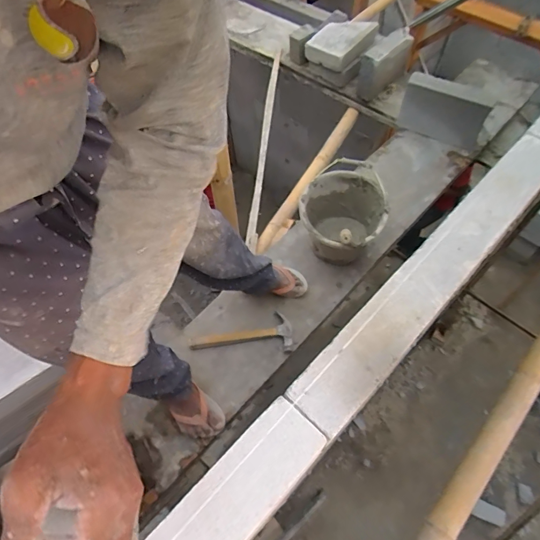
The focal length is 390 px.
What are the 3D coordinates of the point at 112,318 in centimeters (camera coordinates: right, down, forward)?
(-11.7, 3.6, 29.1)

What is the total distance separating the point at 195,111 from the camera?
0.304 m

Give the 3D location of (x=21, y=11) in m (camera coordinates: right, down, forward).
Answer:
(-0.124, -0.128, 0.193)

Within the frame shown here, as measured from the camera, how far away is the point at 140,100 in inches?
10.96

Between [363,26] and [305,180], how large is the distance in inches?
32.17

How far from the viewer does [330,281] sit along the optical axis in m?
1.315

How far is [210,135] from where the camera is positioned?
0.341m

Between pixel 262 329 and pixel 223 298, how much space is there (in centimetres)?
17.3

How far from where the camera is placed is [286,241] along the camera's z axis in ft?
4.681

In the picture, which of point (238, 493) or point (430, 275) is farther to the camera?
point (430, 275)

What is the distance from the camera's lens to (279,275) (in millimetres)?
1245

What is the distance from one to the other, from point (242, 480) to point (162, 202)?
0.992ft

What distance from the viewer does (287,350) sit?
3.835 ft

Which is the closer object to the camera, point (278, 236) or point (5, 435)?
point (5, 435)

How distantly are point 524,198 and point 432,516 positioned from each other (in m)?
0.903

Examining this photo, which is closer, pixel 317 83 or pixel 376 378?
pixel 376 378

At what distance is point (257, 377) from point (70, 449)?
0.929m

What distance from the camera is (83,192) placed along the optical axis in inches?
19.39

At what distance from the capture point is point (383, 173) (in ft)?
5.024

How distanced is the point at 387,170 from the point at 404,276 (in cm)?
109.2

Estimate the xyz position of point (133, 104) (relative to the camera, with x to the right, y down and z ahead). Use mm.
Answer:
(-101, -122, 287)

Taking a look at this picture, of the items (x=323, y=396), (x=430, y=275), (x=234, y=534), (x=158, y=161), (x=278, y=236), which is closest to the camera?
(x=158, y=161)

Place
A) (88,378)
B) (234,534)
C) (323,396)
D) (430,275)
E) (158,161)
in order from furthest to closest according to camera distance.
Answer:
(430,275), (323,396), (234,534), (158,161), (88,378)
